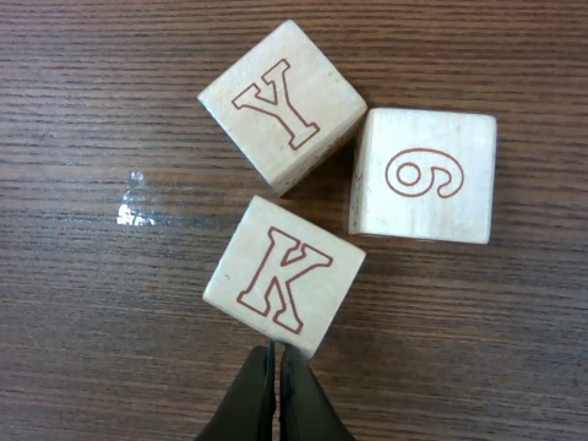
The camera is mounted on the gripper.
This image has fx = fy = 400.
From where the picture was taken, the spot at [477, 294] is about 12 cm away.
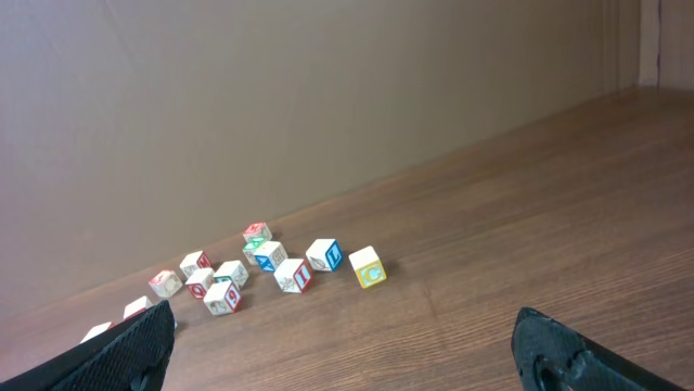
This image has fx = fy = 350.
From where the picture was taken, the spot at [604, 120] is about 53 cm away.
